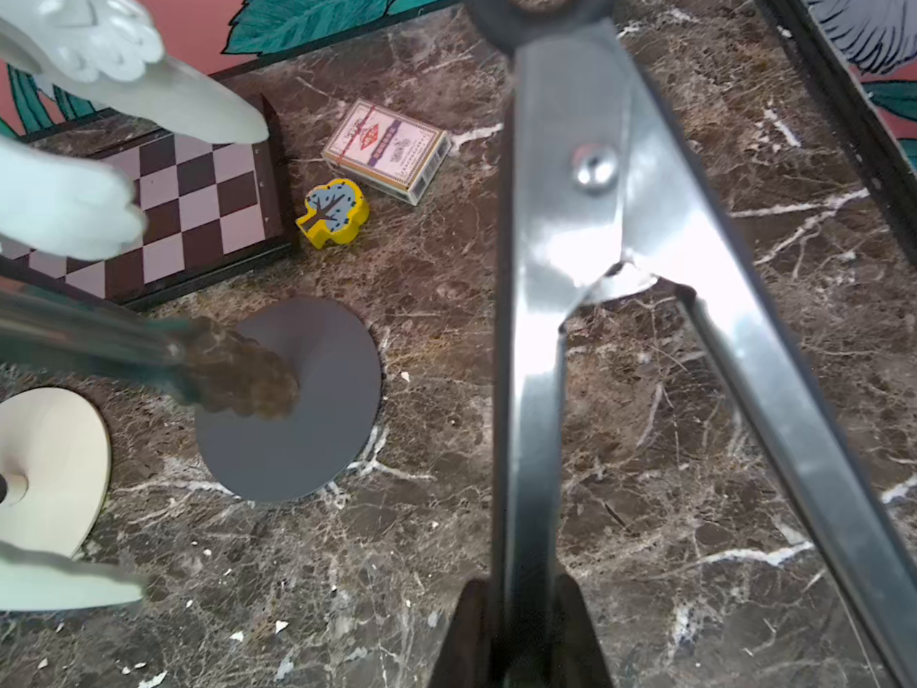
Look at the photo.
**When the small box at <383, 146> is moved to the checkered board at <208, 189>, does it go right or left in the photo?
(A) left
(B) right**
A

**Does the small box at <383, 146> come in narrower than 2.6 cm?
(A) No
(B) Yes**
A

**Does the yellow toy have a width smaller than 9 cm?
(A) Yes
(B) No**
A

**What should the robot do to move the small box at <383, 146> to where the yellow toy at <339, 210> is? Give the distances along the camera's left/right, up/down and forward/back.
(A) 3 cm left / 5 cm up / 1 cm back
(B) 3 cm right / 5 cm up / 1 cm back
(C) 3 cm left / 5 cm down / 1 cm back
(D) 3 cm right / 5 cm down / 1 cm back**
C

